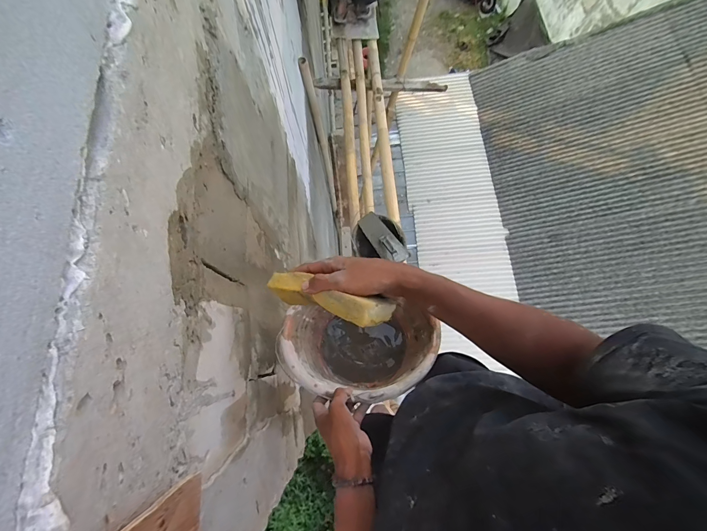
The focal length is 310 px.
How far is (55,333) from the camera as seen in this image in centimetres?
19.0

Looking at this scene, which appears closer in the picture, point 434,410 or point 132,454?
point 132,454

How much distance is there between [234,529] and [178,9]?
2.140 ft

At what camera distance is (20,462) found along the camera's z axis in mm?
164

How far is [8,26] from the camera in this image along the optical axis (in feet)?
0.576

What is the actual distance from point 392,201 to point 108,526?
1.553 metres

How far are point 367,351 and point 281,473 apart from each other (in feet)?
0.976

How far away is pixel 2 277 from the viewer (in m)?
0.162

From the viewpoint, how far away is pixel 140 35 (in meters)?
0.284

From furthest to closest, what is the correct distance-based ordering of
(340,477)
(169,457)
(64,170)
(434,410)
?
(434,410) > (340,477) > (169,457) > (64,170)

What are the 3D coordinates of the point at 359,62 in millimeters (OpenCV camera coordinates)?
(35, -1262, 1933)

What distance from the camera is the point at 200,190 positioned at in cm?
41.3

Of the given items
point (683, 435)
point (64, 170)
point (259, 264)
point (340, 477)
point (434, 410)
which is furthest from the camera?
point (259, 264)

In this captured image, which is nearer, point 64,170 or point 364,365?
point 64,170

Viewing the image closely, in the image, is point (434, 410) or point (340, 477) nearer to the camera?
point (340, 477)

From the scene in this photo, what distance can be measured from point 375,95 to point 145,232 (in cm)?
185.5

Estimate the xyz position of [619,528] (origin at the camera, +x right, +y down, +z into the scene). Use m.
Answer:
(0.140, 0.138, 0.163)

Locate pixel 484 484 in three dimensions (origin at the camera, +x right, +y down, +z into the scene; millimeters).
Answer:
(98, 165, 233)

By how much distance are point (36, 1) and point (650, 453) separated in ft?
1.504

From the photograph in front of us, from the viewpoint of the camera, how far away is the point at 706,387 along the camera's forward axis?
219 millimetres

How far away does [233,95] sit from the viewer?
0.574m

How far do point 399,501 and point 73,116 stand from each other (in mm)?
436

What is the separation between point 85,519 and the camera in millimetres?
186
